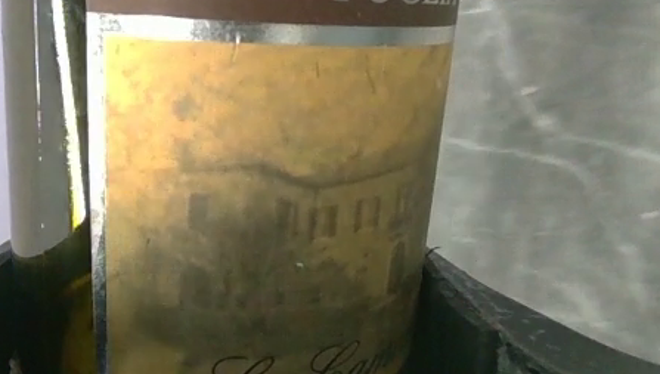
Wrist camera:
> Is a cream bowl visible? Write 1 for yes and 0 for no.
0
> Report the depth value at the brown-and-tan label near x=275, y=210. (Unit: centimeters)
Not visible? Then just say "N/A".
about 8.3 centimeters
